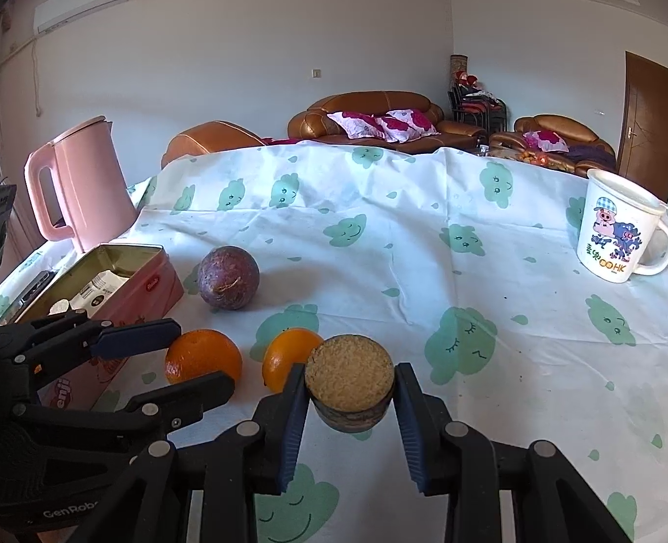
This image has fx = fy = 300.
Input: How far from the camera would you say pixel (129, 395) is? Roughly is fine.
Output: It's roughly 16 cm from the lens.
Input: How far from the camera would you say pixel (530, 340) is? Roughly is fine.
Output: It's roughly 17 cm from the lens.
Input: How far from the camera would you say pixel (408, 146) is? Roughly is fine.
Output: It's roughly 241 cm from the lens.
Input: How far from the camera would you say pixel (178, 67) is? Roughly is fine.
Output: It's roughly 175 cm from the lens.
